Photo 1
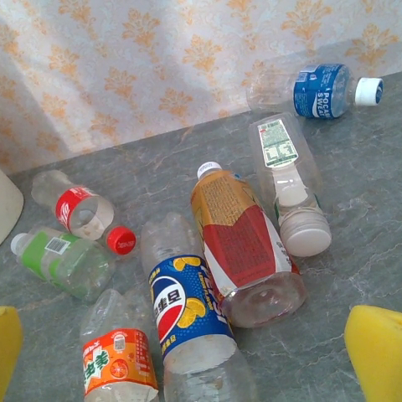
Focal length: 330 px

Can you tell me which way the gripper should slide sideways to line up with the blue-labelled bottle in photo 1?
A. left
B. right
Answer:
B.
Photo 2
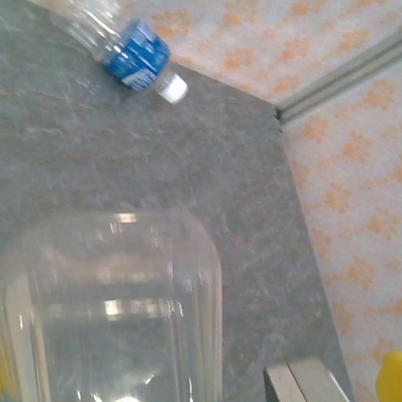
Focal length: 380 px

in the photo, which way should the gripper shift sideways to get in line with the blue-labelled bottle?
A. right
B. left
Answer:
B.
